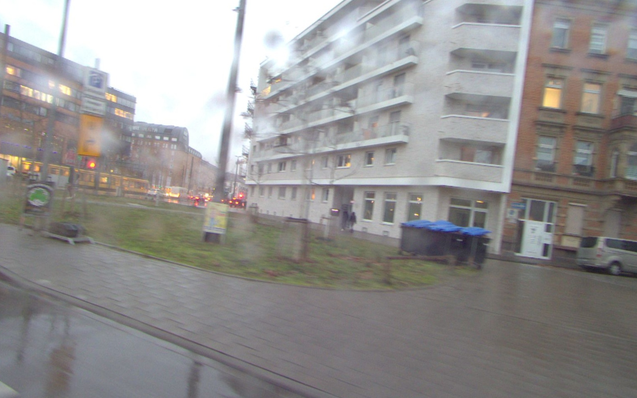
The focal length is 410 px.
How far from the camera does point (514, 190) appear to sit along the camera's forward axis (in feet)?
86.0

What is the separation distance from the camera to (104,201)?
30.6ft

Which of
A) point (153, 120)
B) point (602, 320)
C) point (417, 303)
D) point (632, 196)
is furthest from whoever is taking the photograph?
point (632, 196)

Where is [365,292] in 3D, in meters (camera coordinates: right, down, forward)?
(0.92, 1.77, 8.00)

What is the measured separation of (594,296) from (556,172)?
16.6 metres

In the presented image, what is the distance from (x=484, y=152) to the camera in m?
27.8

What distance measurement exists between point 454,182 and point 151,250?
69.5ft

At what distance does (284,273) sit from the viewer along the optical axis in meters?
8.60

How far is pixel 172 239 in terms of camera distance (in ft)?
40.7

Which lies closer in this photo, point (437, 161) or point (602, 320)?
point (602, 320)

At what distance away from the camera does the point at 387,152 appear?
1273 inches

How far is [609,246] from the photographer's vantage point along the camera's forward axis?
887 inches

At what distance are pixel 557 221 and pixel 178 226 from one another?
75.6 ft

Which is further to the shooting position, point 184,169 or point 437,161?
point 437,161

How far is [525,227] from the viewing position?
26437 mm

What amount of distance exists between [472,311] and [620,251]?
20209 mm

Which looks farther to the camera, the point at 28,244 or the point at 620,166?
the point at 620,166

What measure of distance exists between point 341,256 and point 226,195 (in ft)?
13.3

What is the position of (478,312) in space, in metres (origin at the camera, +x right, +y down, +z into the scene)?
(2.87, 1.96, 7.39)

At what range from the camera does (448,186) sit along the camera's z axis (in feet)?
87.4

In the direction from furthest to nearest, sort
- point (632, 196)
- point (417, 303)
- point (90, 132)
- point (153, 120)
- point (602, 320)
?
point (632, 196) > point (153, 120) > point (90, 132) > point (602, 320) > point (417, 303)

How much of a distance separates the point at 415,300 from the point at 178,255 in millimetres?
5320

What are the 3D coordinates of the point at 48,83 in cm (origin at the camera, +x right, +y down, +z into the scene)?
(-571, -234, 859)
